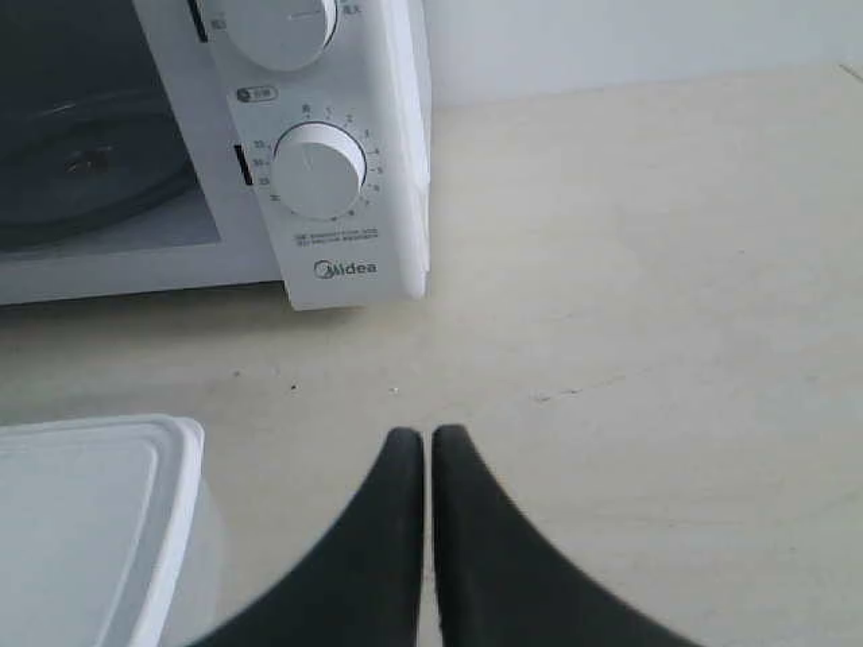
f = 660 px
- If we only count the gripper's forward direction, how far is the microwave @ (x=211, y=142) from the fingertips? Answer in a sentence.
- The microwave is 266mm ahead.
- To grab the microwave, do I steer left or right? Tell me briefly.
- Left, I think.
